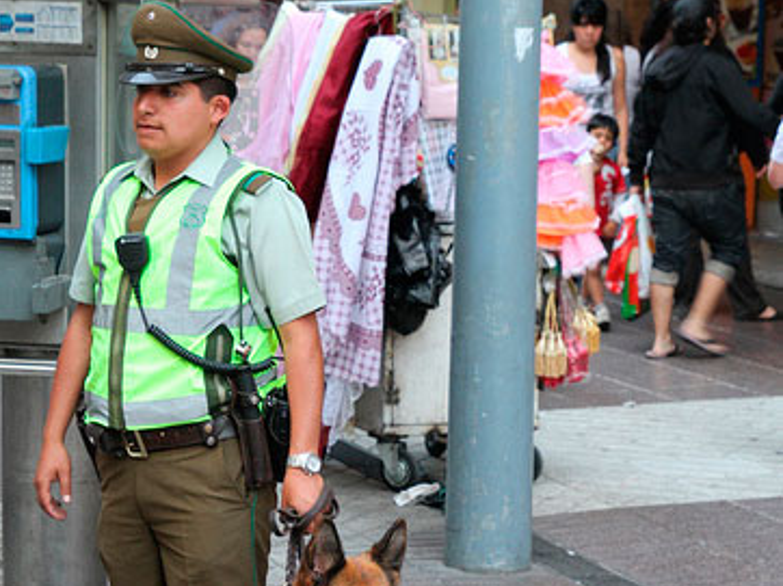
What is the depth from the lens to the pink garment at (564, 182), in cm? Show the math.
Opposite edges: (537, 182), (592, 182)
Actual size across the view ≈ 25.2 cm
Apparent size = 592 − 537 = 55 px
Focal length ≈ 1980 px
Distance from the camera = focal length × actual size / apparent size = 1980 × 25.2 / 55 = 907.2 cm
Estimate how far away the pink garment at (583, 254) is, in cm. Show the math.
Opposite edges: (559, 254), (606, 254)
Actual size across the view ≈ 21.3 cm
Apparent size = 606 − 559 = 47 px
Distance from the camera = focal length × actual size / apparent size = 1980 × 21.3 / 47 = 897.3 cm
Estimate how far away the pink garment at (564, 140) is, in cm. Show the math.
Opposite edges: (538, 142), (590, 142)
Actual size across the view ≈ 23.4 cm
Apparent size = 590 − 538 = 52 px
Distance from the camera = focal length × actual size / apparent size = 1980 × 23.4 / 52 = 891.0 cm
